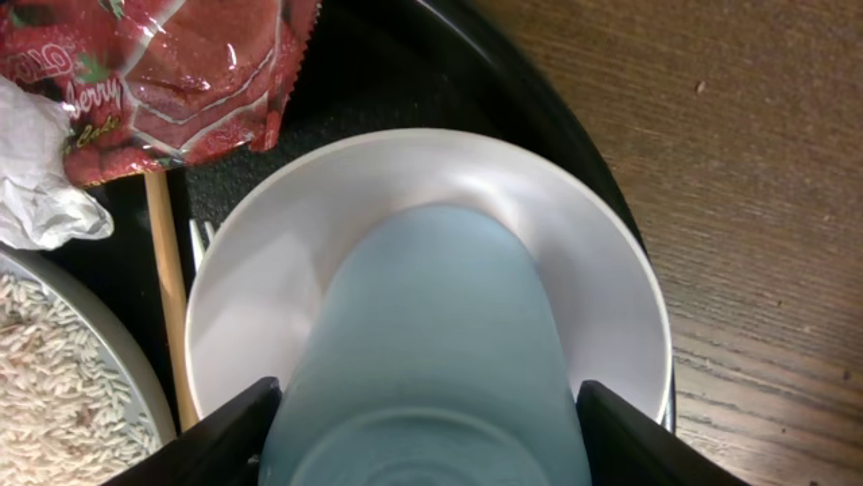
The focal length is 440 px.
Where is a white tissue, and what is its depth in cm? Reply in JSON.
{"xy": [51, 213], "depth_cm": 13.5}
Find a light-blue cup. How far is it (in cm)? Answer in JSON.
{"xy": [426, 404], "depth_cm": 6.8}
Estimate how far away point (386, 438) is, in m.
0.066
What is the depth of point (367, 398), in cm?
7.0
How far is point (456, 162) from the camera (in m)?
0.103
